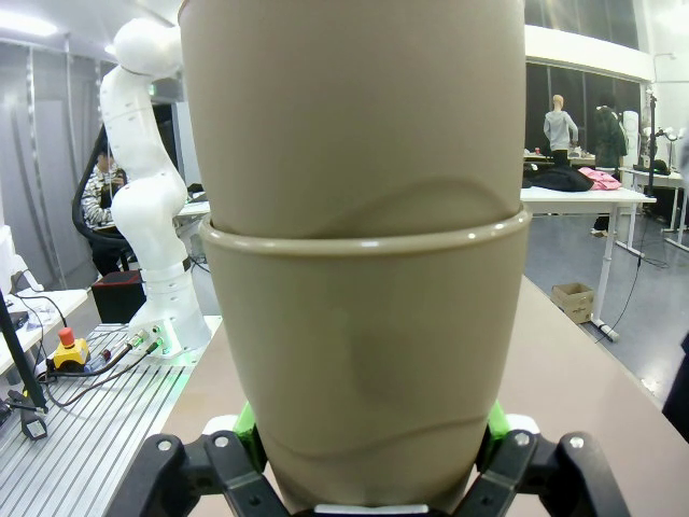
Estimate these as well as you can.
Which is further into the scene, the surface at [239, 254] or the surface at [608, 193]? Format: JSON
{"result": "surface at [608, 193]"}

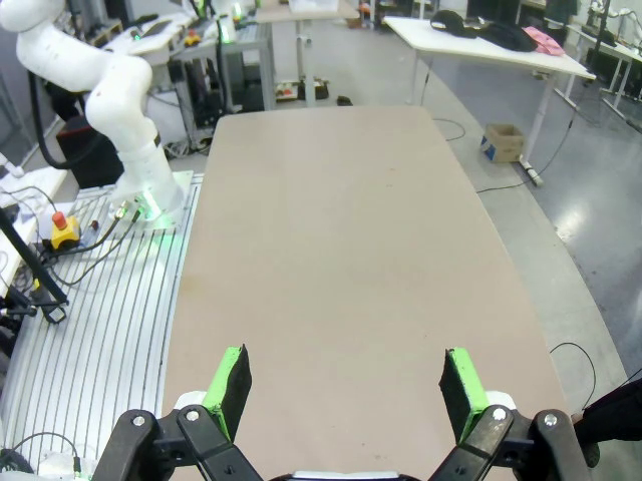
Which is further into the scene, the surface at [407, 433] or the surface at [448, 215]? Format: JSON
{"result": "surface at [448, 215]"}

